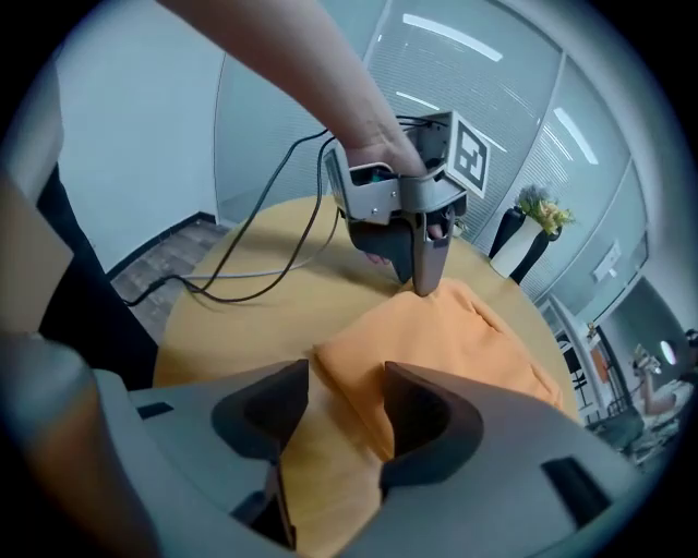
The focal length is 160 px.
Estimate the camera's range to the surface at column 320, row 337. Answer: 0.139 meters
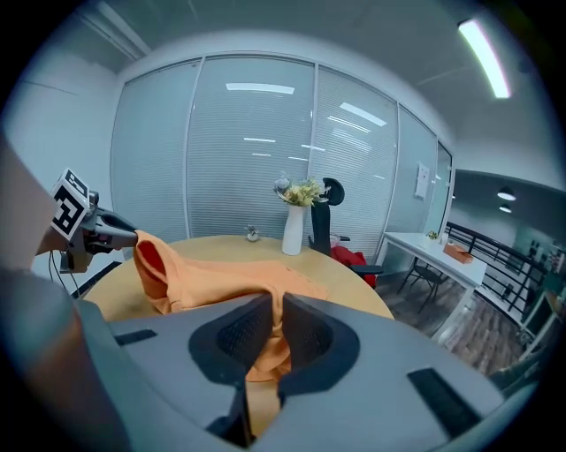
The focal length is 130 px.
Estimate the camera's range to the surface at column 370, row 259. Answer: 1.534 meters
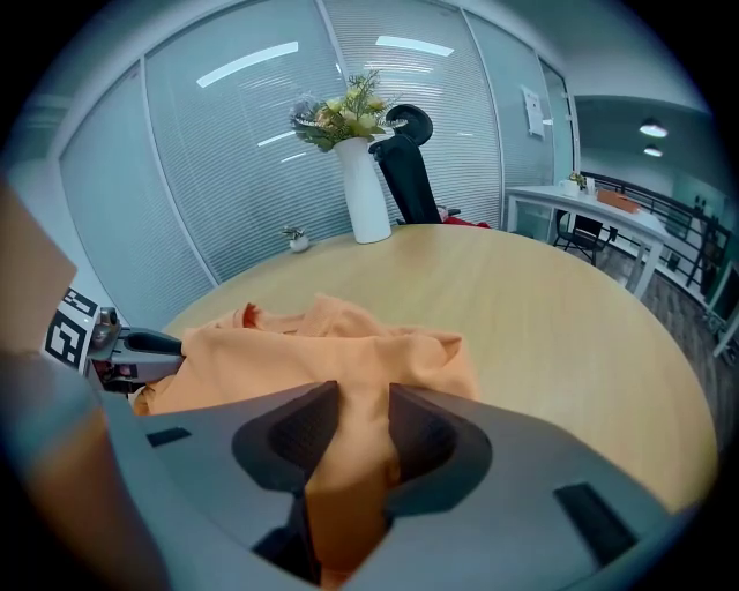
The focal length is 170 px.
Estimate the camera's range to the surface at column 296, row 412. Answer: 0.068 meters
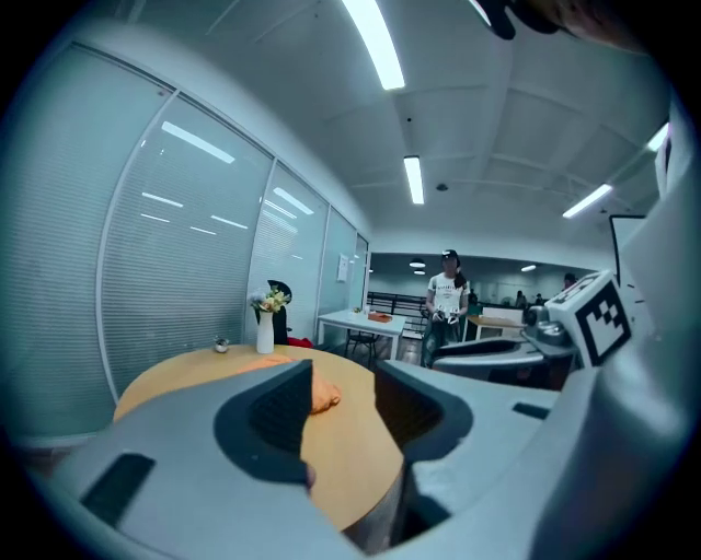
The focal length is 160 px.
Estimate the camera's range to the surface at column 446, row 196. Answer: 3.434 meters
